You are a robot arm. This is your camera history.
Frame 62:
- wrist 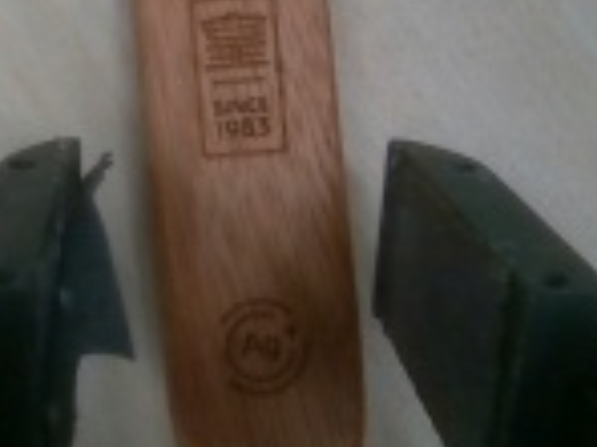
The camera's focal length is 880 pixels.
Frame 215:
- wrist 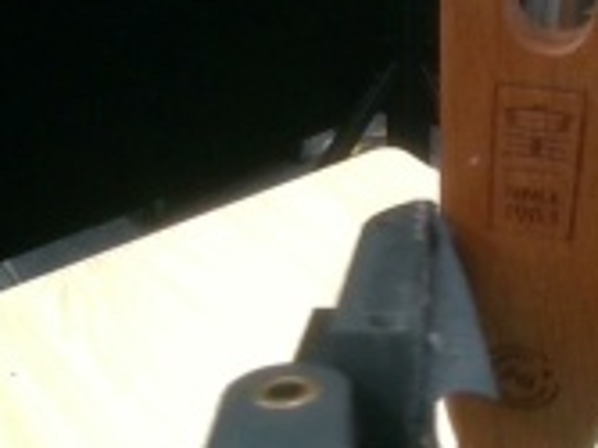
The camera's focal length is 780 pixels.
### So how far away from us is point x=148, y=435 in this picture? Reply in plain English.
The camera is separated from point x=148, y=435 by 0.521 m.

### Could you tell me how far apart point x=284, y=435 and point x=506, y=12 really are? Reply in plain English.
The estimated distance from point x=506, y=12 to point x=284, y=435 is 0.051 m.

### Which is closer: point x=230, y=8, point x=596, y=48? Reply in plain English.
Comparing how far point x=230, y=8 and point x=596, y=48 are from the camera, the nearer is point x=596, y=48.

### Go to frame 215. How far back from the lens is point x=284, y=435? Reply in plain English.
Point x=284, y=435 lies at roughly 0.065 m from the camera.

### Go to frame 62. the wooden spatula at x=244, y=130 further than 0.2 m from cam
no

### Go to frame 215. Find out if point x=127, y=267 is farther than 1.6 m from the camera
no

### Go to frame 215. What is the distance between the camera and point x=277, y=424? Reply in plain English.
The distance between the lens and point x=277, y=424 is 0.066 m.

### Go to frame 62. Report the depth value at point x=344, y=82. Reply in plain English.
Point x=344, y=82 appears at a camera distance of 0.126 m.

